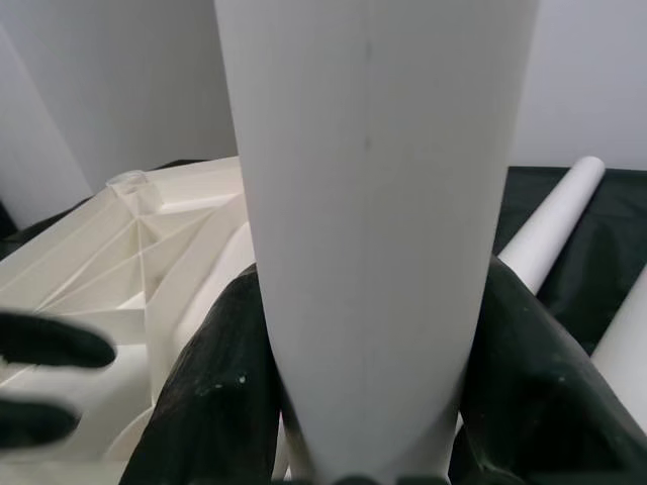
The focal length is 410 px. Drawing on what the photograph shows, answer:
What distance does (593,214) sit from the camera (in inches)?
15.35

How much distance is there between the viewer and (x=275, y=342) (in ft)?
0.20

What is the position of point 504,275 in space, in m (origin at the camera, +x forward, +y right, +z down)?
(0.069, 0.031, 0.007)

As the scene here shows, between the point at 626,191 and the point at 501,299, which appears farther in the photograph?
the point at 626,191

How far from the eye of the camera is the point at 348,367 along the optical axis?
0.186 ft

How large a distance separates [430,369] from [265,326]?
2.5 cm

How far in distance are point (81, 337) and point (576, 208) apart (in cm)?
40.4

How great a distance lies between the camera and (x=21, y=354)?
19.8cm

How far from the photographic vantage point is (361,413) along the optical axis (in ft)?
0.20

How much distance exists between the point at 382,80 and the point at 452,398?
0.05 m

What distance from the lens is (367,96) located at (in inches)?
1.96

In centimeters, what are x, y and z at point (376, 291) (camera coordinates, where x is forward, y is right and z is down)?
(5.3, 0.7, 0.7)

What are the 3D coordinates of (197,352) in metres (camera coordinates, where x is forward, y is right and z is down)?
(0.061, -0.019, 0.017)

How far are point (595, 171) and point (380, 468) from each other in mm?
411

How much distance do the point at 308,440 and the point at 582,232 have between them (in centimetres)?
41.0

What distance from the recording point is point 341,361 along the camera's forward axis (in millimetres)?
56

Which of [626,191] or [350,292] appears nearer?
[350,292]

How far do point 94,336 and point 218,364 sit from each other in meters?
0.18

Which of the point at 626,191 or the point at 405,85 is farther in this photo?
the point at 626,191

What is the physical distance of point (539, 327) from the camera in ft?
0.19

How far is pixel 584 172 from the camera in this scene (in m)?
0.38
